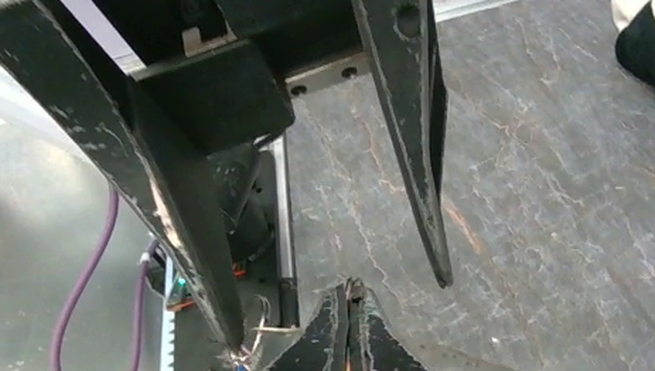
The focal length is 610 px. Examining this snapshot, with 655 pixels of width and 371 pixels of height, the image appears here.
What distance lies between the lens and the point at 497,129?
0.584 meters

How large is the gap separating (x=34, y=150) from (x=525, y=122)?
560 millimetres

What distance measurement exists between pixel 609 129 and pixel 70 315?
53.2cm

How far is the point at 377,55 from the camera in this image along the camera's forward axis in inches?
6.57

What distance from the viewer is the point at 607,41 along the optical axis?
604 mm

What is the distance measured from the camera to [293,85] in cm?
22.0

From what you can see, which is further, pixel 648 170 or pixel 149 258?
pixel 149 258

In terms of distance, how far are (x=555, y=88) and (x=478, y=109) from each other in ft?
0.248

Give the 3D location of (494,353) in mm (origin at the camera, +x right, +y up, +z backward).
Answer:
(132, -132, -468)

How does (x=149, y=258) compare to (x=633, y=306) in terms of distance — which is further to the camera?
(x=149, y=258)

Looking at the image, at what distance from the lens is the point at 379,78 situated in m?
0.170

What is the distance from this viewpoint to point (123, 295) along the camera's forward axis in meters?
0.594

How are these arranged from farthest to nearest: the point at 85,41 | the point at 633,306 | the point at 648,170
1. the point at 648,170
2. the point at 633,306
3. the point at 85,41

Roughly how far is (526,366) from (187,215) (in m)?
0.355

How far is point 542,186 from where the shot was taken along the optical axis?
53.7cm

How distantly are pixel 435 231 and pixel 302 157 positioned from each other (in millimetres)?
455

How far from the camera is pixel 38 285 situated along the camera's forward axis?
0.631 metres

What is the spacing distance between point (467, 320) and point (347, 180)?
0.186 meters

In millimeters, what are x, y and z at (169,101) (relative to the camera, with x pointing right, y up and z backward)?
(-52, 27, -205)

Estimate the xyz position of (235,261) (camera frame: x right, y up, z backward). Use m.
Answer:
(-0.082, -0.069, -0.552)

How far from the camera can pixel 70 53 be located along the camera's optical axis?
0.525ft

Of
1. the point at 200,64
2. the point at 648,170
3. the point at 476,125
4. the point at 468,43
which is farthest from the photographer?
the point at 468,43
